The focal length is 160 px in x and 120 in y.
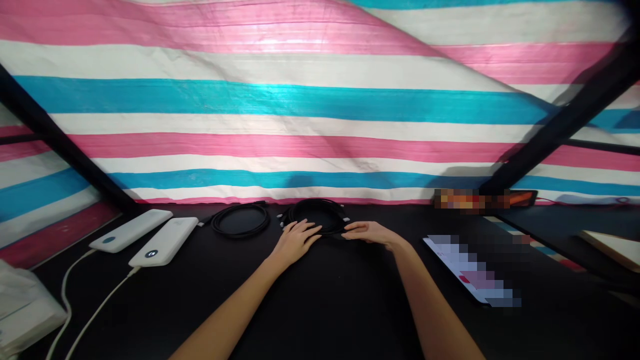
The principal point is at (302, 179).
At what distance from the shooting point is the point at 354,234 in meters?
0.362

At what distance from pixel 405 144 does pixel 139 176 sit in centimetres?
72.7

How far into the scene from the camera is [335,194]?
51.9 centimetres

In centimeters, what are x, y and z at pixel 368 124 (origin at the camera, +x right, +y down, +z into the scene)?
(15.5, -17.0, 37.1)

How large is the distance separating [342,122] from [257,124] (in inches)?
7.69

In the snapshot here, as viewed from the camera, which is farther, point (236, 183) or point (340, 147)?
point (236, 183)

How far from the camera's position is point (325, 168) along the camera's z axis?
431mm

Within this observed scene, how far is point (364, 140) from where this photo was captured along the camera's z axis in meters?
0.401

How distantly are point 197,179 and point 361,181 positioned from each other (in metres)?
0.487

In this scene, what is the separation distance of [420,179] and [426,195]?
12.1 centimetres

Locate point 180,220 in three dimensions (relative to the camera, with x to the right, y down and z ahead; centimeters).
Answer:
(-31.8, 14.4, 41.6)

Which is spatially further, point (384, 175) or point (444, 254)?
point (384, 175)

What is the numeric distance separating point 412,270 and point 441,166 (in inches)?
14.74

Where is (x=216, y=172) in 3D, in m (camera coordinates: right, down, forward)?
(-0.241, -0.025, 0.448)

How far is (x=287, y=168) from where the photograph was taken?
0.427 metres

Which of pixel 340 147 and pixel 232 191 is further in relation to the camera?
pixel 232 191

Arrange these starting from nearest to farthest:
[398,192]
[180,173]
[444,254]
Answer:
[444,254] < [180,173] < [398,192]

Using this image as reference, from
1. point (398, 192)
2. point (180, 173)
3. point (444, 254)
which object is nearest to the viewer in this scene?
point (444, 254)

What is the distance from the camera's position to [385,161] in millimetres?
450

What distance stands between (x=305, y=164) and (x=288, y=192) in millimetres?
145

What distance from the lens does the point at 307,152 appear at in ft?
1.332

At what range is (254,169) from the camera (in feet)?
1.408

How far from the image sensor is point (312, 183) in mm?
472
